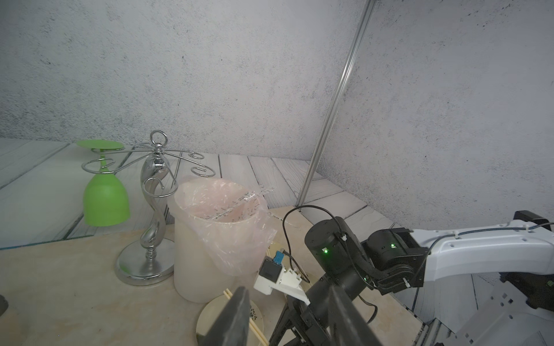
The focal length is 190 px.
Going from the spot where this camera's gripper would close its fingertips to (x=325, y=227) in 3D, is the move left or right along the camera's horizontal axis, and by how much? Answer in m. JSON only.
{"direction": "right", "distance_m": 0.064}

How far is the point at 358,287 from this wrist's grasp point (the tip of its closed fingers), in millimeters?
250

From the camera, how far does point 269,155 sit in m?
0.839

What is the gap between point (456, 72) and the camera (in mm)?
600

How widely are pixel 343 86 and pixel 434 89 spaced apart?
33.4 centimetres

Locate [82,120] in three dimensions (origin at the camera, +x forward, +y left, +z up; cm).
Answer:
(44.8, 46.8, 13.9)

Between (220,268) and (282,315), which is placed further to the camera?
(220,268)

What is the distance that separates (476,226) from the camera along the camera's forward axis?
59.2cm

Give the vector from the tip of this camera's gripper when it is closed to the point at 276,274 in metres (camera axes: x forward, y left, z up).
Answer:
(0.208, 0.012, -0.082)

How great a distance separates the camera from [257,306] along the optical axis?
20.14 inches

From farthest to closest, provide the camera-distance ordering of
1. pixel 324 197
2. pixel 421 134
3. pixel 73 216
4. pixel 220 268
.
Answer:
pixel 324 197, pixel 421 134, pixel 73 216, pixel 220 268

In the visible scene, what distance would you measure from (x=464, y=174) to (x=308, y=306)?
64.4 centimetres

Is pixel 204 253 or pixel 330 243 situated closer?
pixel 330 243

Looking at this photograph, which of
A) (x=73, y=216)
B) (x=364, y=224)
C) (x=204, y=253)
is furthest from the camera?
(x=364, y=224)

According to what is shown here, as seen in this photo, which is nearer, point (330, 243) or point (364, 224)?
point (330, 243)

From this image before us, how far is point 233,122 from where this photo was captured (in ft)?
2.199

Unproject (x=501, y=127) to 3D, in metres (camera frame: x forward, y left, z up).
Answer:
(0.539, -0.608, 0.148)

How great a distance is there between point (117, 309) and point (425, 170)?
938mm

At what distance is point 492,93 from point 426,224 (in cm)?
40.9

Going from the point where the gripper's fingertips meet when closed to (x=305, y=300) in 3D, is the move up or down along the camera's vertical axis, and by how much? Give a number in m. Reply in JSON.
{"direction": "down", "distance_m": 0.115}

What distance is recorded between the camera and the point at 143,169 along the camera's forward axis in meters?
0.411

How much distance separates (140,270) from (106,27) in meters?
0.513

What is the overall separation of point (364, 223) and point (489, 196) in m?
0.394

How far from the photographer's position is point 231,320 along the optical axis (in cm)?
7.1

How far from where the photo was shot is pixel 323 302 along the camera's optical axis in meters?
0.293

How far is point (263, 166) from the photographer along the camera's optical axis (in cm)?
83.7

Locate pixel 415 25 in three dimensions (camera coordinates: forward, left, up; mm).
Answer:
(669, -454, 514)
